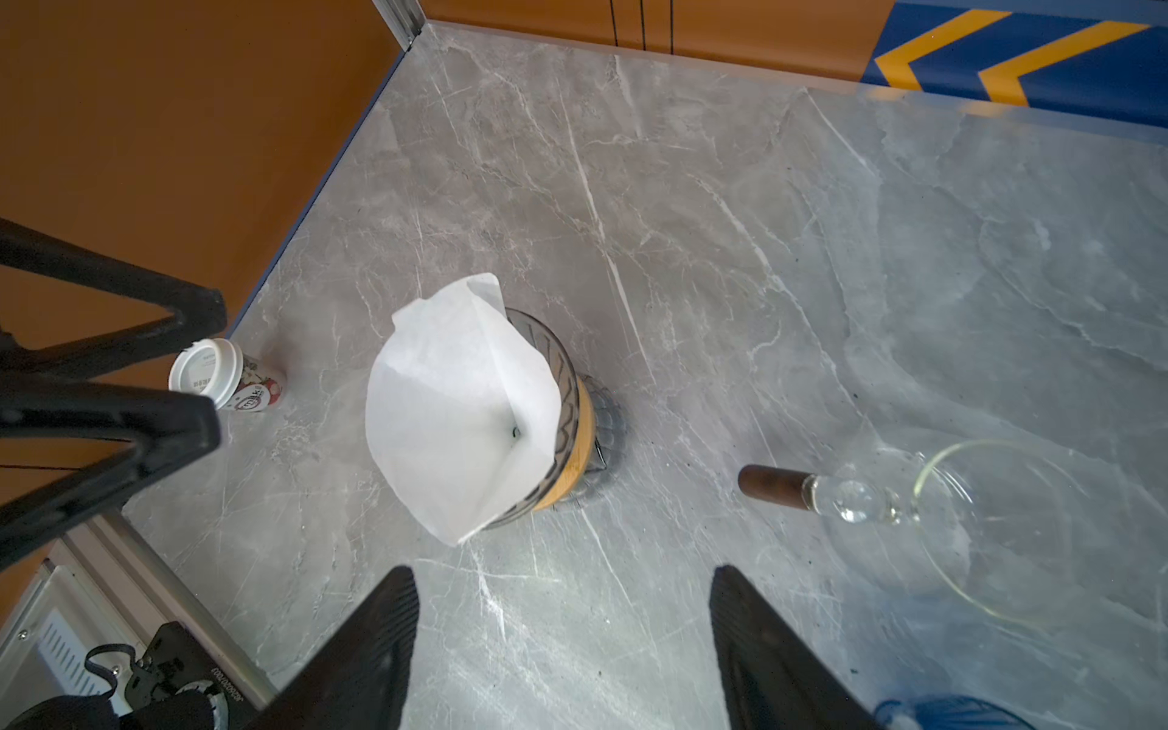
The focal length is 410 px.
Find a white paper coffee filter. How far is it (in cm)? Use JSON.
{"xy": [455, 411], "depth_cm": 23.4}
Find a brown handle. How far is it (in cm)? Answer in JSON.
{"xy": [777, 484], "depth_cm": 25.5}
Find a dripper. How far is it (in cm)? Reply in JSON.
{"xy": [572, 405], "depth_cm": 19.9}
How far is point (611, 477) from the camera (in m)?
0.35
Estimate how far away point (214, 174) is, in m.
0.48
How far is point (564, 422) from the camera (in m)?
0.18
